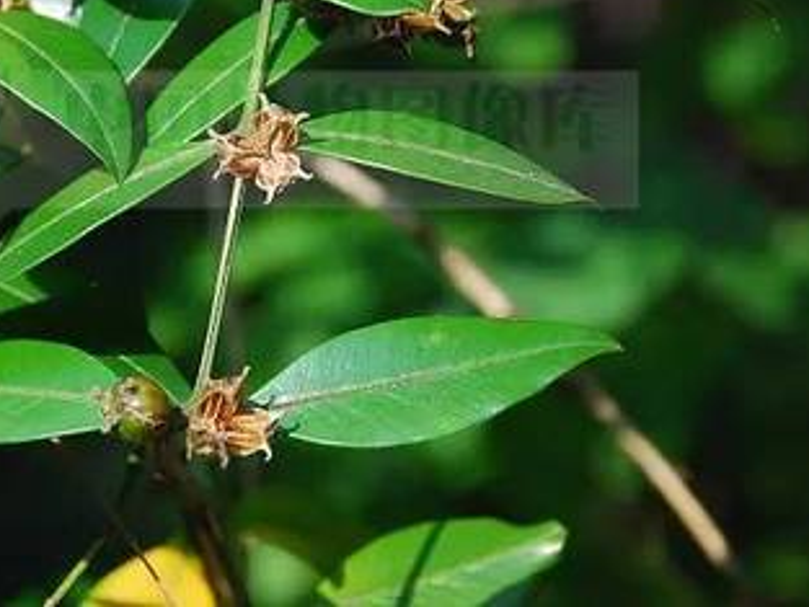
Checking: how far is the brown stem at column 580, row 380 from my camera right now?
69 cm
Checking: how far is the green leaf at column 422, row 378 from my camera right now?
50 cm
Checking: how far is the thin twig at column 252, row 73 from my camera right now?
52 cm
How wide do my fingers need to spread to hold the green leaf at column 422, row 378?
2 cm
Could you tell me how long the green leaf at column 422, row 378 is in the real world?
5 cm
